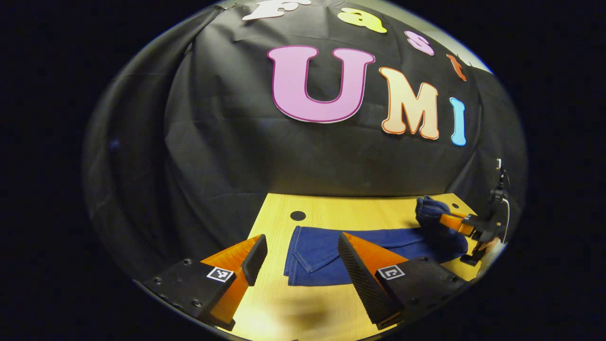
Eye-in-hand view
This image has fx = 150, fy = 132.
### From the spot at 356,122, how far is the spot at 419,212? [mm]
The distance is about 391 mm.

### What's the depth of the spot at 356,122 in this frame? [mm]
I'd estimate 447 mm.

### At what distance from the camera does the spot at 255,158 appear? [mm]
I'd say 511 mm.

### The spot at 419,212 is how far from the camera? [mm]
I'd estimate 360 mm.

### How far is the spot at 383,263 from me, looking through this camera? [mm]
Estimated at 77 mm.

### Less than 1100 mm from the camera: is that where the spot at 393,227 is?
Yes.

### Along the viewing direction, how far away is the spot at 216,261? [mm]
78 mm from the camera.

